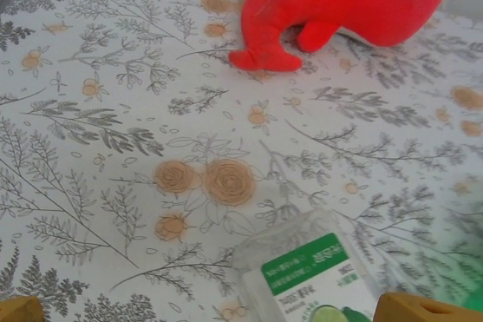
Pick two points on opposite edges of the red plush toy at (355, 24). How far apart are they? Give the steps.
Physical size ~ 16.9 cm
Endpoints: (241, 24), (424, 24)
Size in the image = 424 - 241 = 183 px
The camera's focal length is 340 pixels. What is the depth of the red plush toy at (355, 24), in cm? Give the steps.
Distance = focal length * physical size / size in the image = 340 * 16.9 / 183 = 31.4 cm
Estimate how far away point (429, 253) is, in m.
0.249
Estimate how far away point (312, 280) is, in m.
0.187
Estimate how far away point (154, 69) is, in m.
0.296
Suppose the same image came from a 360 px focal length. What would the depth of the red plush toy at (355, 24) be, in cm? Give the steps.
Distance = focal length * physical size / size in the image = 360 * 16.9 / 183 = 33.2 cm
